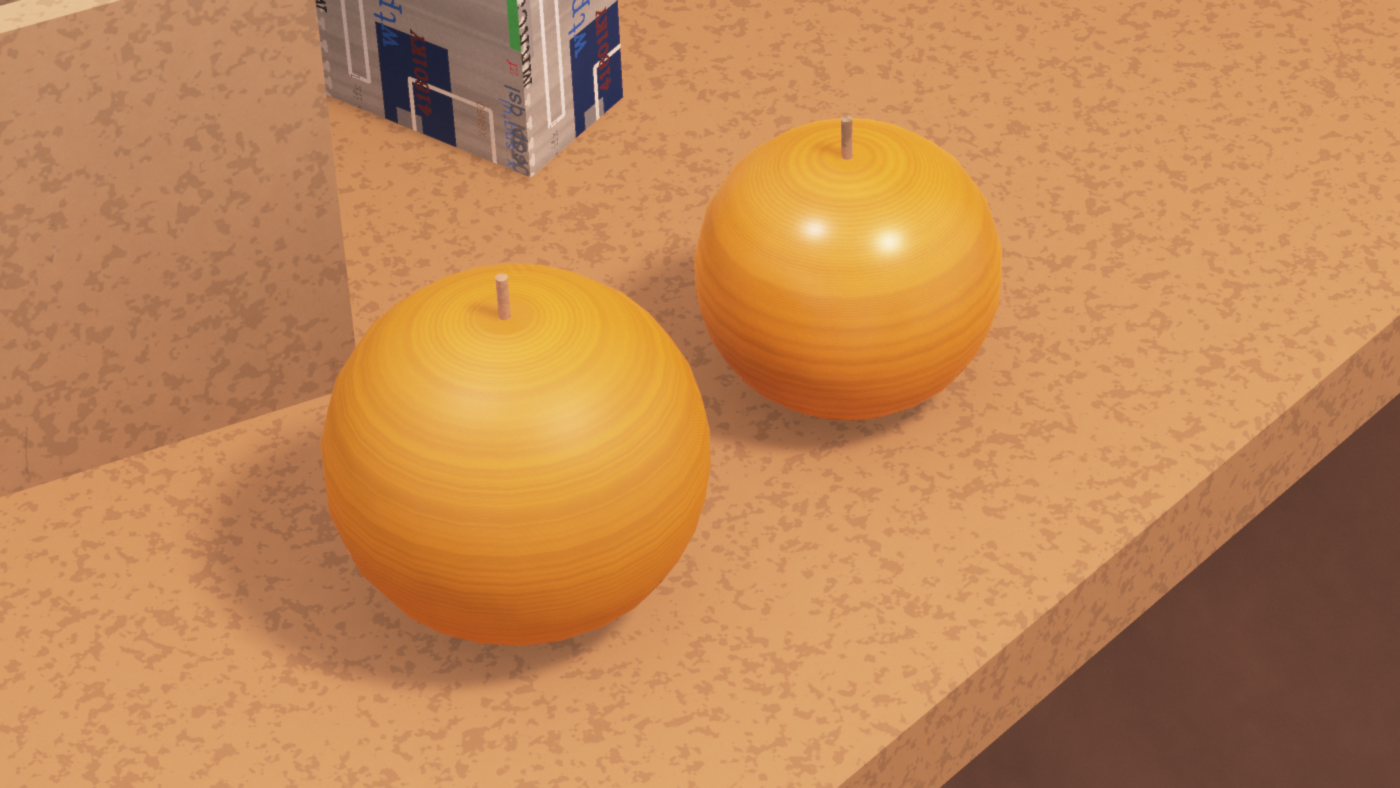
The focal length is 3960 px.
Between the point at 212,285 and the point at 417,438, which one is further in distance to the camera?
the point at 212,285

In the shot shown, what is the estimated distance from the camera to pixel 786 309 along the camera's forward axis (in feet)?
2.799

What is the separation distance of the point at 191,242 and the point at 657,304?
0.120 m

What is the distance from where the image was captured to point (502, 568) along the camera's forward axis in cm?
79.6

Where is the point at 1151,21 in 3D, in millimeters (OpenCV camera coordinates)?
(114, -94, 1005)

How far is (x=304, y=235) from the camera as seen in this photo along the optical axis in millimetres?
874

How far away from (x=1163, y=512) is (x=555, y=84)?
0.191 metres

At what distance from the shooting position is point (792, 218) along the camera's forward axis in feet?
2.802

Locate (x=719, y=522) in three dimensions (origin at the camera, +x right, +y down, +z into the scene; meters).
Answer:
(0.004, 0.028, 0.867)

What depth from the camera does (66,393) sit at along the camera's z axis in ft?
2.861

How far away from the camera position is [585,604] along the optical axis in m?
0.808

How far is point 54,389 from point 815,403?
0.548ft

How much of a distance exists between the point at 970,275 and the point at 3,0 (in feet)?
0.981

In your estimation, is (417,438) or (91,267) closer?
(417,438)

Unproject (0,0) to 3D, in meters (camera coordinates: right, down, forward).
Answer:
(-0.181, -0.102, 1.024)

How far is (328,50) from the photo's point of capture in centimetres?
98.1

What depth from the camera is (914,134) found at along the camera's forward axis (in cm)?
87.7

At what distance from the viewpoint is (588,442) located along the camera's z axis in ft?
2.603

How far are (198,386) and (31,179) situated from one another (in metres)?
0.074

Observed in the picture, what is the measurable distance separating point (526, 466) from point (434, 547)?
0.085 feet
